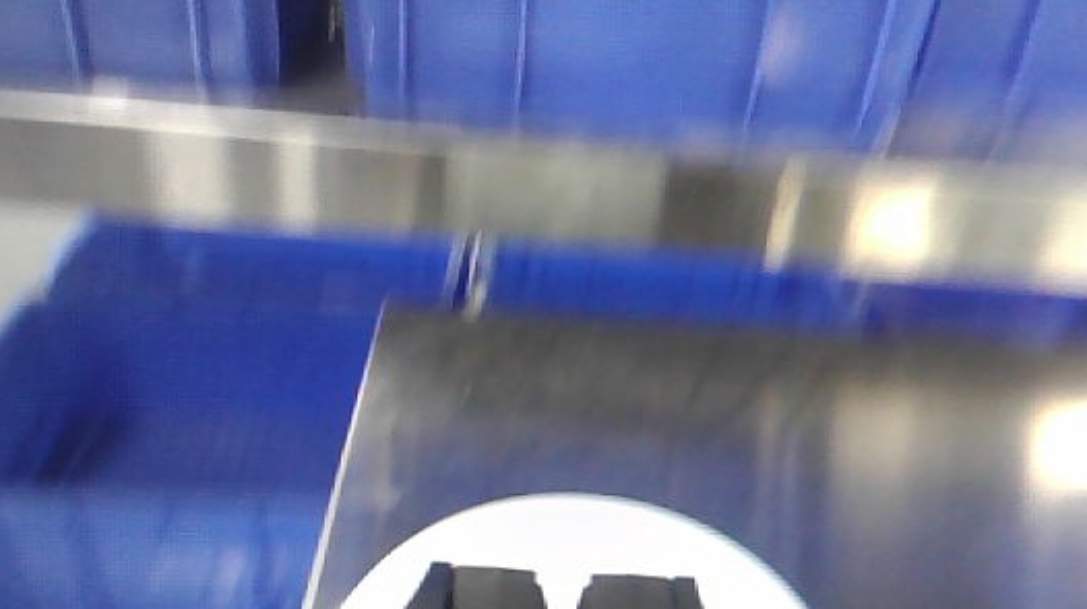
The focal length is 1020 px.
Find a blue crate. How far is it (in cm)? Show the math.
Pixel: (664, 52)
Edges: (350, 55), (916, 55)
Size in the image = 916 − 350 = 566 px
True size ≈ 30.4 cm
Depth = focal length × true size ÷ size in the image = 1020 × 30.4 ÷ 566 = 54.8 cm
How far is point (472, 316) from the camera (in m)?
0.592
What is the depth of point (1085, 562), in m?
0.460
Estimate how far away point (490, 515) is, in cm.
42.6
